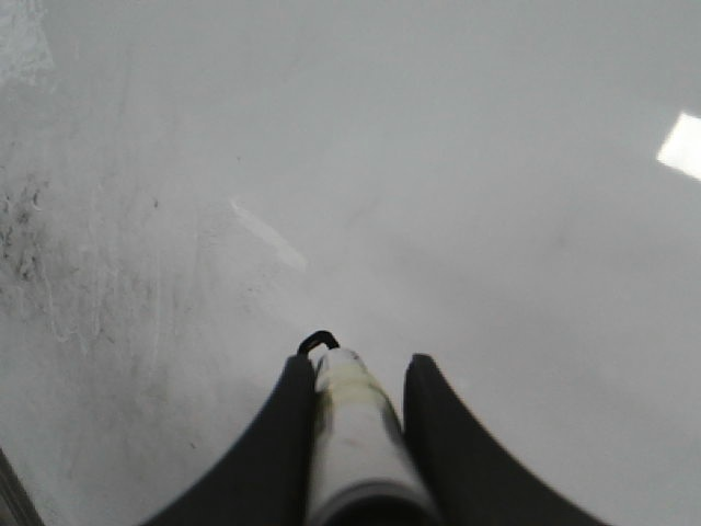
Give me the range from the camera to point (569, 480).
15.3 centimetres

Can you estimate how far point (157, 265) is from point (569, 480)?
16.9 centimetres

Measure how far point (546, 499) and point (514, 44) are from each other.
15.6 centimetres

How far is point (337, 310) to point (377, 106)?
7.6 centimetres

